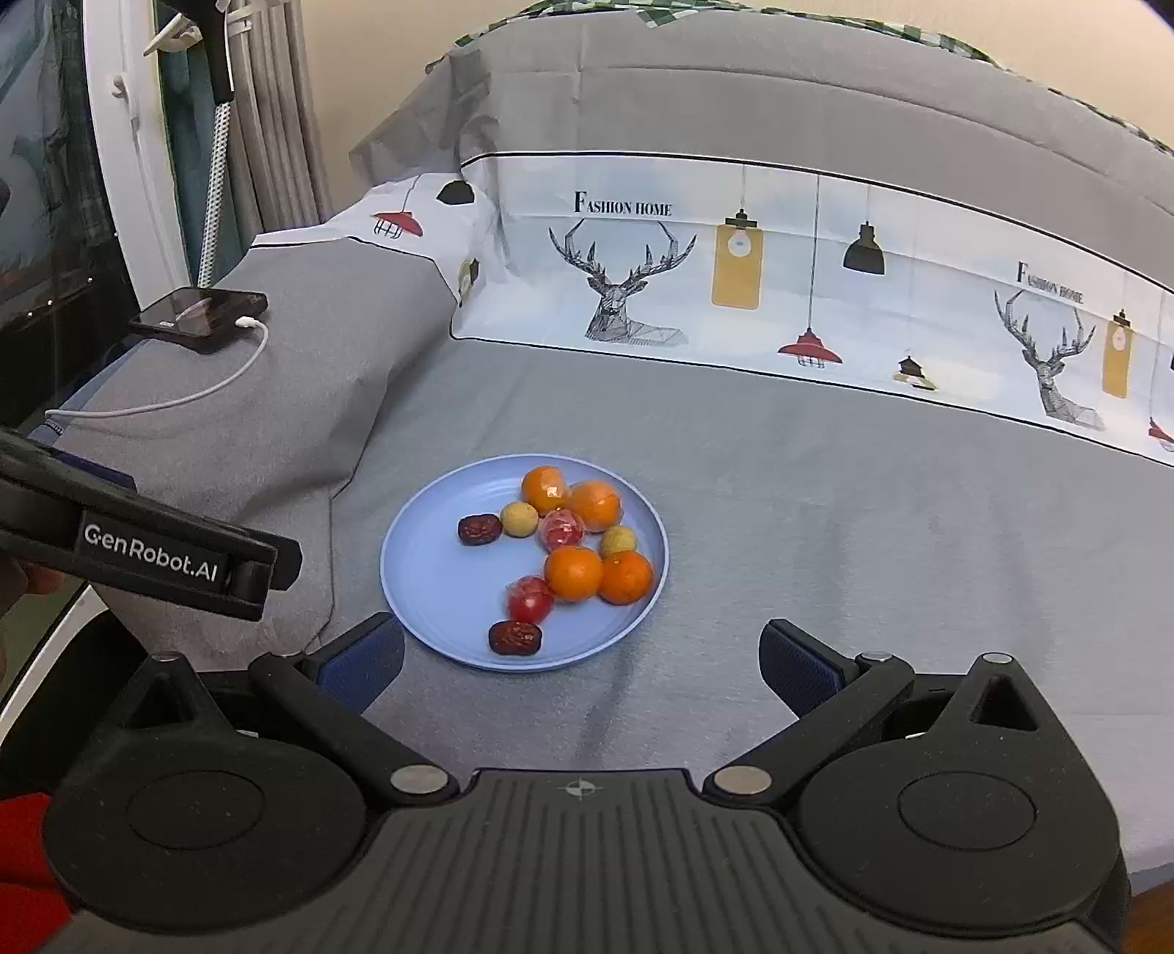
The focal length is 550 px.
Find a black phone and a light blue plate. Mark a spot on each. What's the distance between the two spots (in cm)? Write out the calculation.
Black phone: pixel (200, 310), depth ≈ 37.2 cm
Light blue plate: pixel (434, 580), depth ≈ 37.6 cm
Offset across the image ≈ 31.7 cm
Depth offset = 37.6 - 37.2 = 0.4 cm
Straight-line distance = √(offset across the image² + depth offset²) = √(31.7² + 0.4²) = 31.7 cm
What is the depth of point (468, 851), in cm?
4.5
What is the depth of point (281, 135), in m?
0.769
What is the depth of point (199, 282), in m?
0.650
